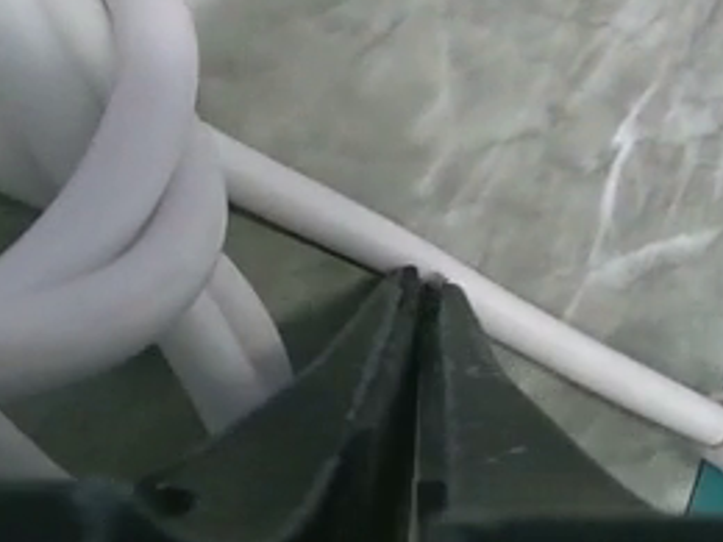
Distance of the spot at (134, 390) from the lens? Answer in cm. 14
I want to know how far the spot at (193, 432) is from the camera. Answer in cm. 14
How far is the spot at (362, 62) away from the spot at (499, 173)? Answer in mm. 28
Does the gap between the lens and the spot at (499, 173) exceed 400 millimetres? no
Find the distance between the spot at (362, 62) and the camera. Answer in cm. 15
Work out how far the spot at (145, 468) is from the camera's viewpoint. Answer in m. 0.14
